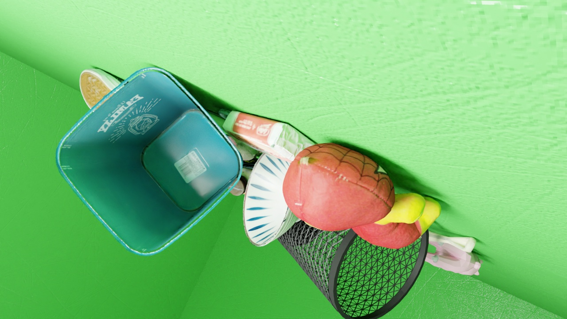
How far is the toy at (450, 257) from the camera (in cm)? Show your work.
Opposite edges: (428, 252), (479, 268)
Physical span ~ 12.1 cm
Apparent span = sqrt((479 - 428)**2 + (268 - 252)**2) = 53 px
Focal length ~ 410 px
Depth = focal length * physical span / apparent span = 410 * 12.1 / 53 = 93.6 cm
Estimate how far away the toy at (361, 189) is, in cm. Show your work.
Opposite edges: (288, 166), (424, 233)
Physical span ~ 18.2 cm
Apparent span = sqrt((424 - 288)**2 + (233 - 166)**2) = 152 px
Depth = focal length * physical span / apparent span = 410 * 18.2 / 152 = 49.1 cm
